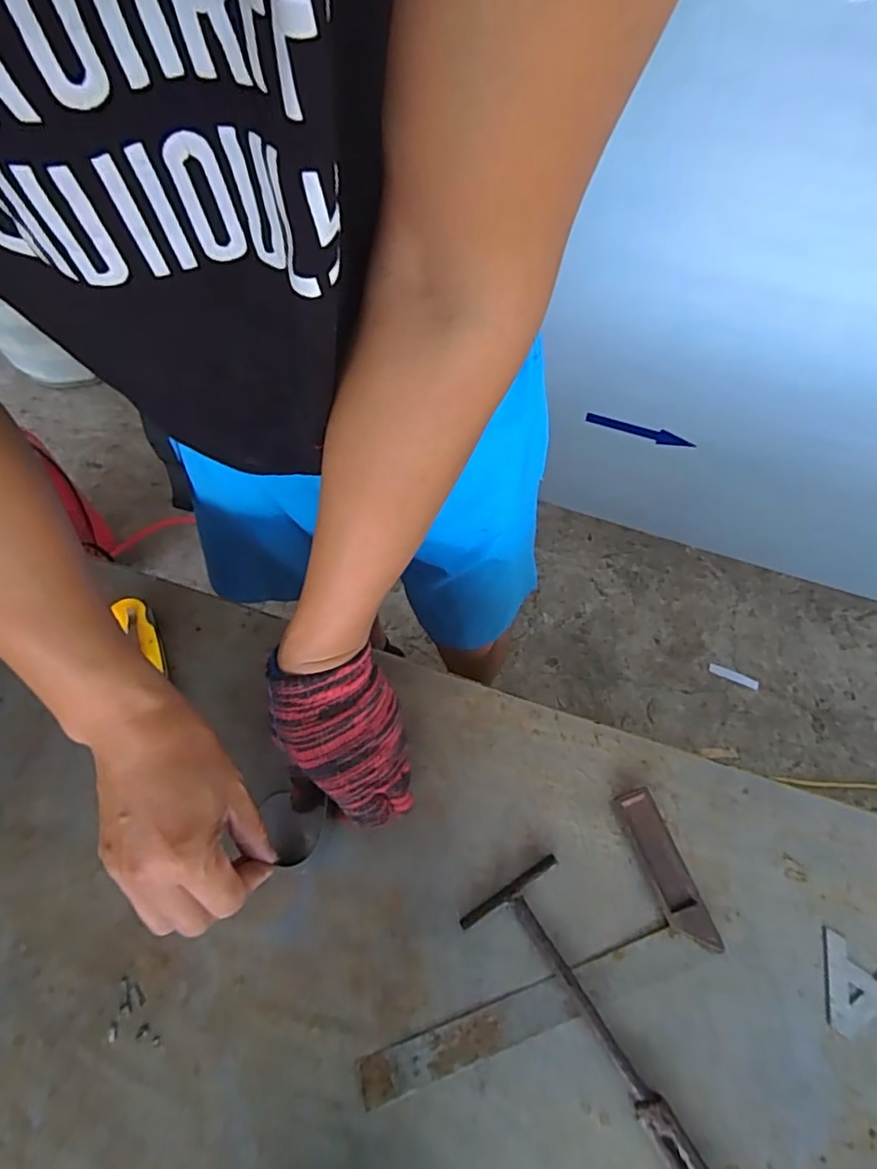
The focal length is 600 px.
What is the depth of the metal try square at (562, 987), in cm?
41.0
